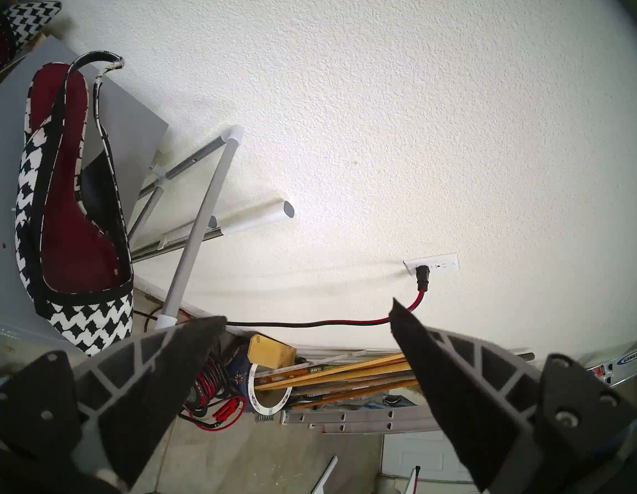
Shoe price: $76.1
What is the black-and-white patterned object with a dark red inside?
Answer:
It is a slingback shoe.
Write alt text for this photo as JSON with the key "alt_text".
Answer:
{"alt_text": "A gripper's view of a patterned slingback shoe near a white textured wall, with a plugged-in cord and assorted items on the floor."}
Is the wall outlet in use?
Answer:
Yes, a cord is plugged into it.
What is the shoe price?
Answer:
The shoe price is $76.1.
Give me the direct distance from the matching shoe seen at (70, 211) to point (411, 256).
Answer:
568 millimetres.
